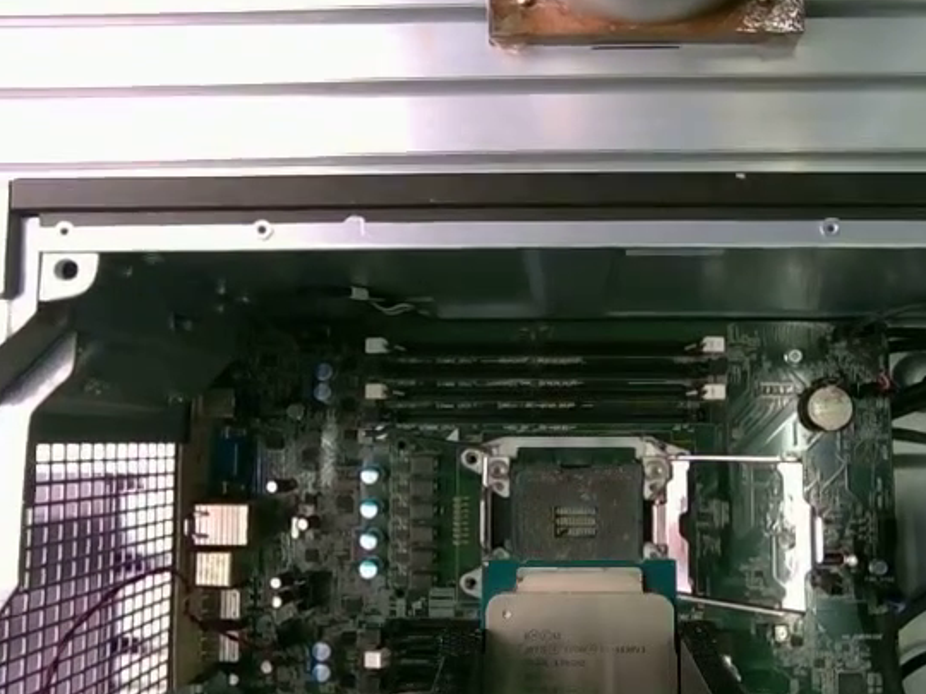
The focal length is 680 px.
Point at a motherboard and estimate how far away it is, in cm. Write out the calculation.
Pixel: (408, 451)
Endpoints: (249, 519), (892, 526)
Span in the image = √((892 − 249)² + (526 − 519)²) = 643 px
True span ≈ 28.2 cm
Depth = focal length × true span ÷ span in the image = 680 × 28.2 ÷ 643 = 29.8 cm
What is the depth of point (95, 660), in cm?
22.6
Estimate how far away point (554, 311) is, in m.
0.300
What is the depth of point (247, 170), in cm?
34.0
